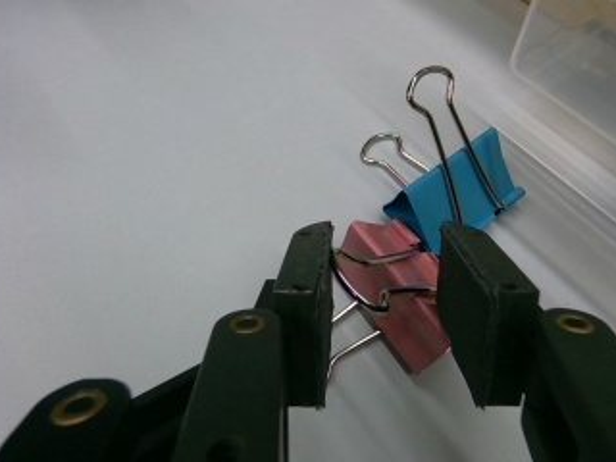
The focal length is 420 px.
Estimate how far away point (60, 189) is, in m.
0.15
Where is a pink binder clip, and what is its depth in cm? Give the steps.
Pixel: (384, 268)
Endpoints: (390, 349), (393, 220)
Span in pixels = √((393 − 390)² + (349 − 220)²) = 129 px
True span ≈ 3.8 cm
Depth = focal length × true span / span in pixels = 420 × 3.8 / 129 = 12.4 cm
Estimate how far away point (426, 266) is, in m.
0.12
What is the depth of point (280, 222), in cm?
14.3
